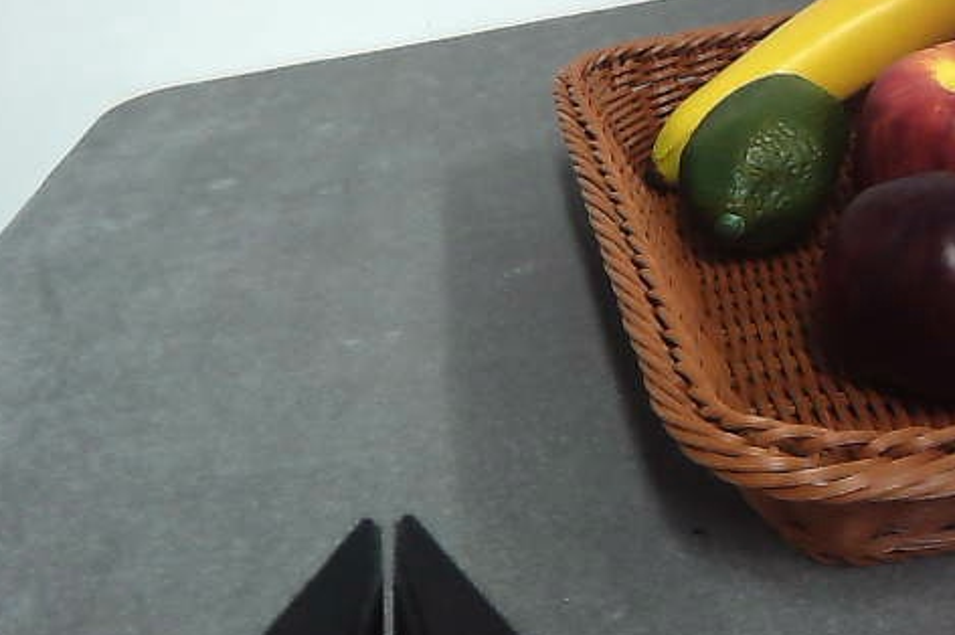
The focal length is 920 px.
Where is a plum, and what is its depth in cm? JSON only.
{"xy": [923, 282], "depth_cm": 24.7}
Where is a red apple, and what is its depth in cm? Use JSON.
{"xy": [947, 112], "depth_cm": 29.3}
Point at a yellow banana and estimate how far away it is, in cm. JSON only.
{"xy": [858, 31], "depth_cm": 37.0}
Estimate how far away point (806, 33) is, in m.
0.380
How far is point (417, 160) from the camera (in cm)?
52.2
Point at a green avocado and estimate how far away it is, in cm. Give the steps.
Location: (765, 156)
Edge pixels: (708, 235), (820, 89)
Size in pixels = sqrt((820 - 708)^2 + (235 - 89)^2) = 184 px
True size ≈ 7.0 cm
Distance = focal length * true size / size in pixels = 920 * 7.0 / 184 = 35.0 cm
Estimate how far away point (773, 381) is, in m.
0.296
